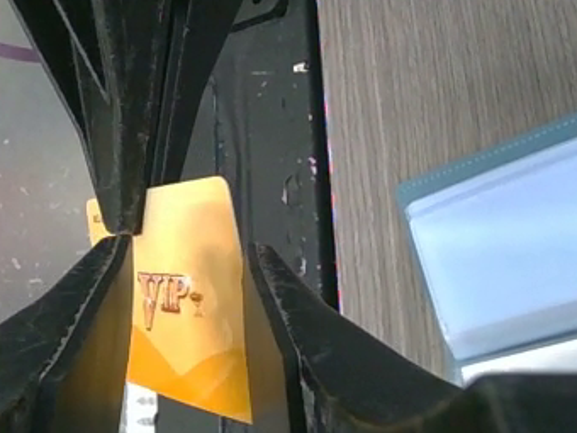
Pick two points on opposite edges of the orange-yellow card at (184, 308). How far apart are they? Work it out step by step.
True span ≈ 5.2 cm
Opposite edges: (179, 183), (189, 402)
Span in pixels = sqrt((189 - 179)^2 + (402 - 183)^2) = 219 px
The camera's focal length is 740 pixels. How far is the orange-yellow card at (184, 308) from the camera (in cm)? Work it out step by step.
Distance = focal length * true span / span in pixels = 740 * 5.2 / 219 = 17.6 cm
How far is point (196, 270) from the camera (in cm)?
16.7
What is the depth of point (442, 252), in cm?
31.2
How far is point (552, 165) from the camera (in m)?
0.294
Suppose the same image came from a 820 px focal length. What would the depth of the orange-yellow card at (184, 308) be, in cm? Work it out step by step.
Distance = focal length * true span / span in pixels = 820 * 5.2 / 219 = 19.5 cm
